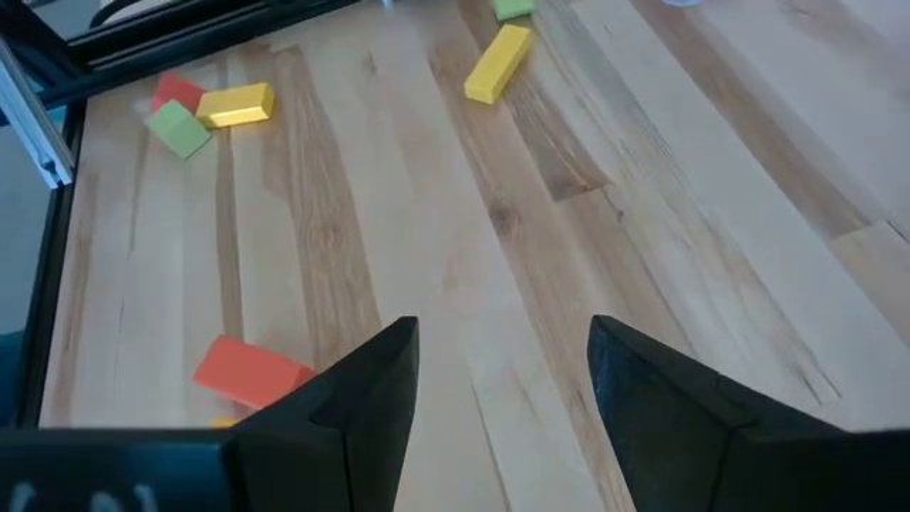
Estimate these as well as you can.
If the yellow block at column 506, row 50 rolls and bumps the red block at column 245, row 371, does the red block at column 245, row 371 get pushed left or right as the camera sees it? left
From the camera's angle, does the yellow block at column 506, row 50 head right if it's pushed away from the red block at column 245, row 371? yes
